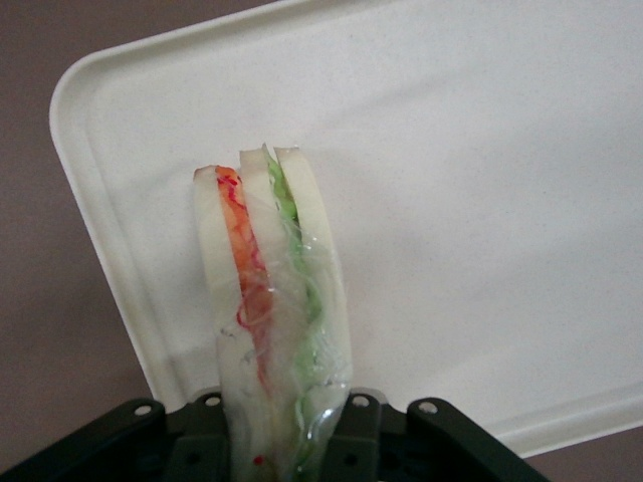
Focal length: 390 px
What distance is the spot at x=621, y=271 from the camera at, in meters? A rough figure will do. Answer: I'd estimate 0.22 meters.
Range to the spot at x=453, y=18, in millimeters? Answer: The depth is 191 millimeters.
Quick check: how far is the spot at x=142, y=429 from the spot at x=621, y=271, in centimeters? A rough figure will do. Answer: Estimated: 25 centimeters.
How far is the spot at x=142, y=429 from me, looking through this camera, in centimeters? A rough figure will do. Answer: It's 11 centimeters away.
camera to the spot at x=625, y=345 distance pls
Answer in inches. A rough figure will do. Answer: About 9 inches.
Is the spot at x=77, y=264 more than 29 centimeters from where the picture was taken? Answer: no
